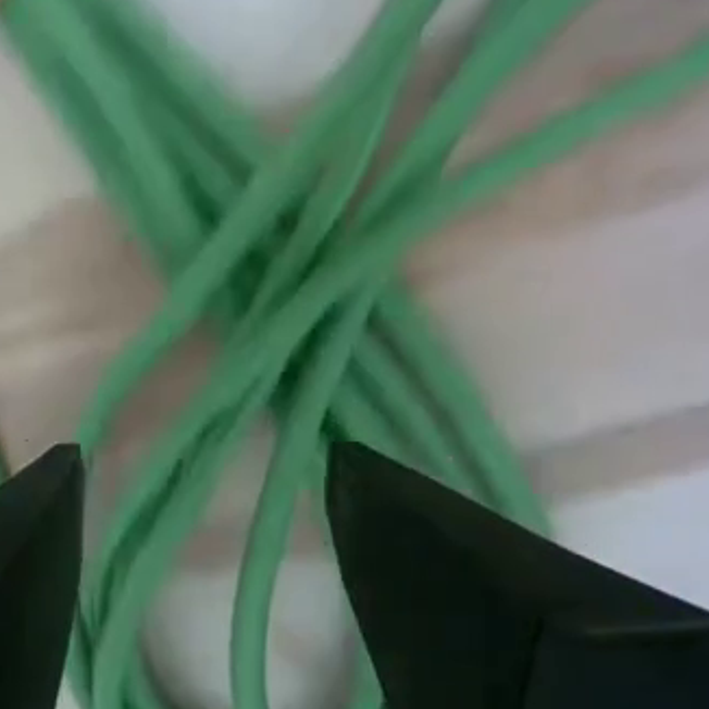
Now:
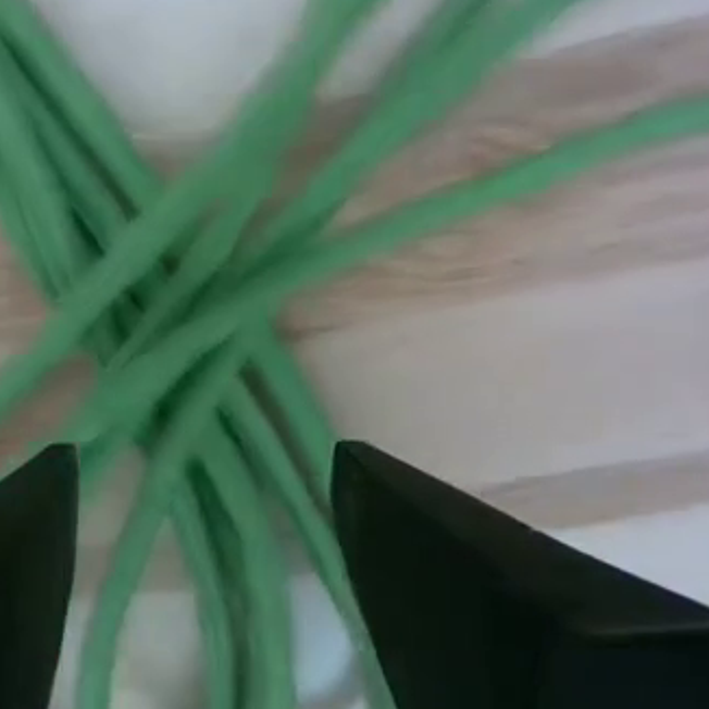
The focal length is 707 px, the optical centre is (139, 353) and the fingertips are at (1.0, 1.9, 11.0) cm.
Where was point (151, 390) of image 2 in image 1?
[281, 349]
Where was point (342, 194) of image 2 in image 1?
[456, 131]
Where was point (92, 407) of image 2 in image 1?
[225, 372]
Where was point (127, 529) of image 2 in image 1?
[265, 496]
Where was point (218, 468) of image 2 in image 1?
[354, 423]
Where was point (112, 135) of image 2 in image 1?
[219, 102]
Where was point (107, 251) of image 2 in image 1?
[223, 217]
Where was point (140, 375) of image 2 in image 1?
[270, 333]
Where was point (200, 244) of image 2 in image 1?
[318, 196]
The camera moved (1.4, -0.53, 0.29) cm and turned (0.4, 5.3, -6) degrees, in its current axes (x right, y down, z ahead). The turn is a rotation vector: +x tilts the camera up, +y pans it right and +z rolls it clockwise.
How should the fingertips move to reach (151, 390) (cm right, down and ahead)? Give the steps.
Match in image 1: (281, 349)
Lens distortion: small
Without the rotation = (281, 349) rotated by (-0.4, -5.3, 6) degrees = (214, 365)
Disparity in x = 214 - 151 = 63 px
Pixels from centre = 214 - 139 = 75 px
Depth = (focal length × move right - pixels from centre × move ahead) / disparity = (707 × 1.4 - 75 × 0.29) / 63 = (989.8 - 21.75) / 63 = 968.05 / 63 = 15.4 cm
Right of the camera = (x - centre x) × depth / focal length = (151 - 139) × 15.4 / 707 = 0.3 cm
Down from the camera = (y - centre y) × depth / focal length = (390 - 353) × 15.4 / 707 = 0.8 cm
Offset = (right, down, depth) - fingertips = (0.3, 0.8, 15.4) - (1.0, 1.9, 11.0) = (-0.7, -1.1, 4.4) cm
Between the fingers? no
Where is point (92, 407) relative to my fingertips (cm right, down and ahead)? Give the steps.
Match in image 1: (225, 372)
Lens distortion: small
Without the rotation = (225, 372) rotated by (-0.4, -5.3, 6) degrees = (157, 382)
Disparity in x = 157 - 92 = 65 px
Pixels from centre = 157 - 139 = 18 px
Depth = (focal length × move right - pixels from centre × move ahead) / disparity = (707 × 1.4 - 18 × 0.29) / 65 = (989.8 - 5.22) / 65 = 984.58 / 65 = 15.1 cm
Right of the camera = (x - centre x) × depth / focal length = (92 - 139) × 15.1 / 707 = -1.0 cm
Down from the camera = (y - centre y) × depth / focal length = (407 - 353) × 15.1 / 707 = 1.2 cm
Offset = (right, down, depth) - fingertips = (-1.0, 1.2, 15.1) - (1.0, 1.9, 11.0) = (-2.0, -0.7, 4.1) cm
Between the fingers? no
